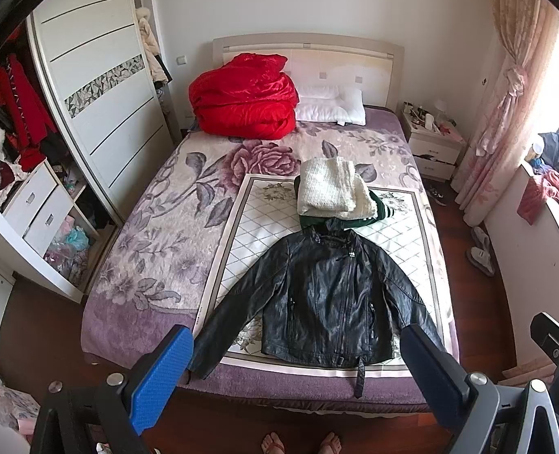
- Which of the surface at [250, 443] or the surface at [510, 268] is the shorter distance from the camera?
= surface at [250, 443]
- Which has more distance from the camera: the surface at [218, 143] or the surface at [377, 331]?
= surface at [218, 143]
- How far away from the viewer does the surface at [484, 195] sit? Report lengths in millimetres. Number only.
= 1294
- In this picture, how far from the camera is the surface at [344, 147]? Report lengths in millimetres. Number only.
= 1312
